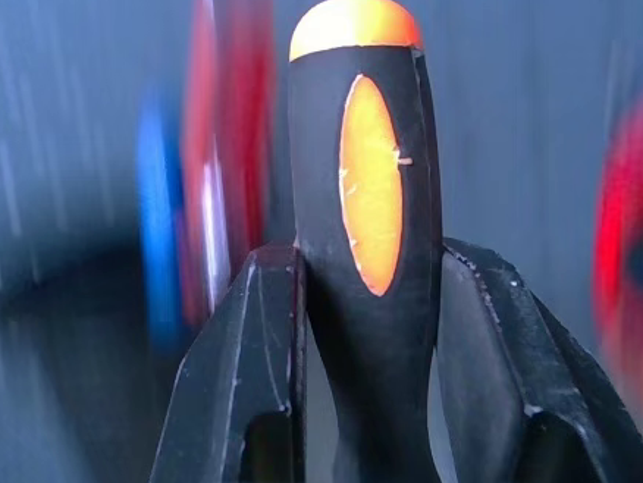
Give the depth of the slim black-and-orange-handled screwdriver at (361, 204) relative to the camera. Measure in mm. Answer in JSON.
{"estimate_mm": 87}
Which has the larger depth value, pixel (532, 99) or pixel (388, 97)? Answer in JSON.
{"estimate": "pixel (532, 99)"}
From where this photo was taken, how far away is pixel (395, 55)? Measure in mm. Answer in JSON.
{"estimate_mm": 87}
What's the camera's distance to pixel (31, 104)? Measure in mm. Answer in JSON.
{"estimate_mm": 226}
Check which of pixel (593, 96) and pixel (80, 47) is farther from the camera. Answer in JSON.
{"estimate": "pixel (80, 47)"}
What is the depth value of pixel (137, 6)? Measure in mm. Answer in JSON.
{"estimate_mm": 207}
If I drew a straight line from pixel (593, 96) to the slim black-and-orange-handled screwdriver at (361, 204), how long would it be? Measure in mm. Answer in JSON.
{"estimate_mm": 135}
